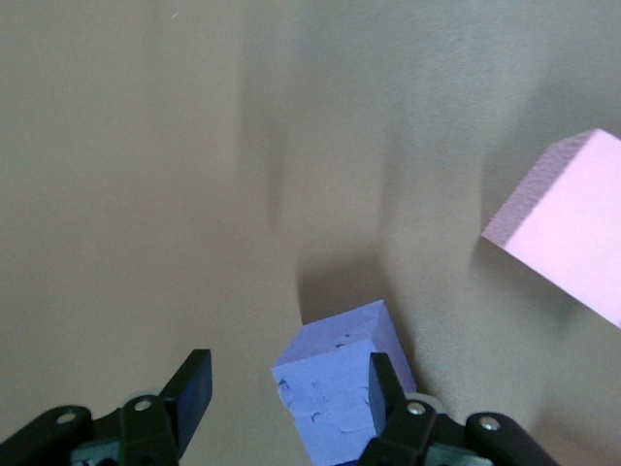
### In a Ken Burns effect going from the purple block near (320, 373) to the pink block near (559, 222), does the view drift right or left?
right

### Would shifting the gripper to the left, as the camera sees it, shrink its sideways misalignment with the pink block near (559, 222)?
no

